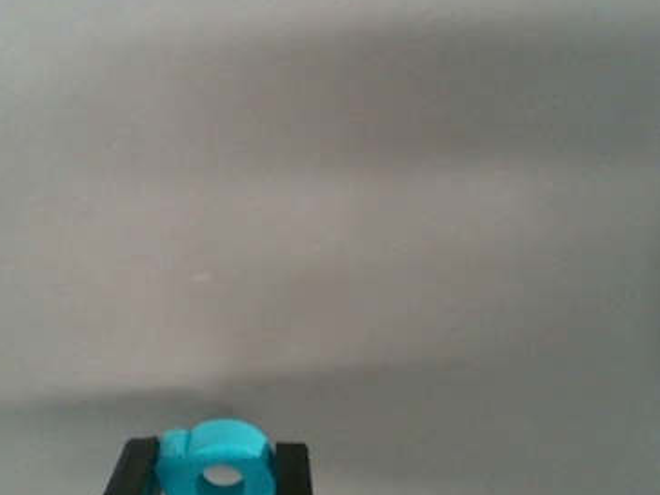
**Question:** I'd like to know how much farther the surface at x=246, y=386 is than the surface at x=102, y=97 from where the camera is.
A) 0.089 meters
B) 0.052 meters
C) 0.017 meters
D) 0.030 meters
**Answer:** D) 0.030 meters

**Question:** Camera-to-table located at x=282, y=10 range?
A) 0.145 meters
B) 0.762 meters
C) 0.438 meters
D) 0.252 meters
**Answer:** A) 0.145 meters

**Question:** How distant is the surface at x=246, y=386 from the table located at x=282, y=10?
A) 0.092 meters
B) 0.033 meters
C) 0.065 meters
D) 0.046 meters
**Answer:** A) 0.092 meters

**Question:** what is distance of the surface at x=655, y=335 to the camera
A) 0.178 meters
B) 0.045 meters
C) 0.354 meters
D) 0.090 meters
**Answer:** A) 0.178 meters

